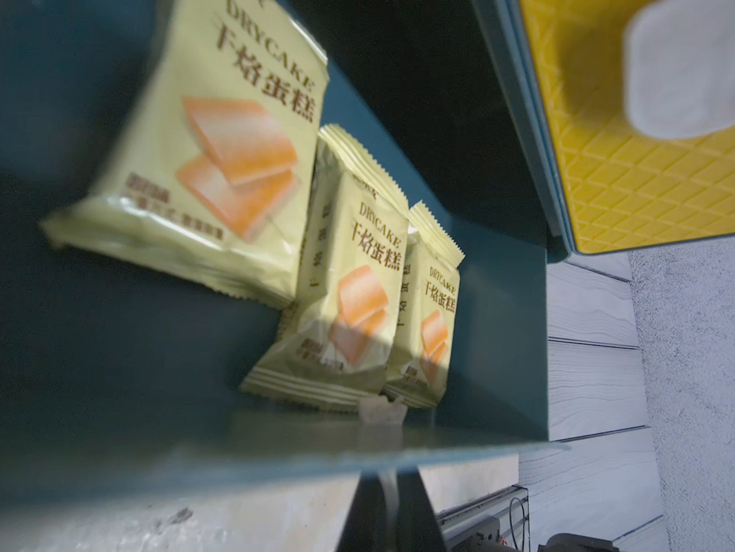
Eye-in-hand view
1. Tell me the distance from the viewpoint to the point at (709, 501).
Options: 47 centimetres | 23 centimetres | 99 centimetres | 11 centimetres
47 centimetres
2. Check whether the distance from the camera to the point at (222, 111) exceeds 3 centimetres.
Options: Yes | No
Yes
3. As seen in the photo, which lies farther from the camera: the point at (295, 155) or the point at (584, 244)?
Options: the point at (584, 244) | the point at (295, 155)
the point at (584, 244)
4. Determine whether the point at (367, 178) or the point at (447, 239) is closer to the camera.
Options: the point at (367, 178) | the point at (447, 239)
the point at (367, 178)
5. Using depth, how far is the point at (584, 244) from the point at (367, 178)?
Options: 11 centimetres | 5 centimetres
11 centimetres
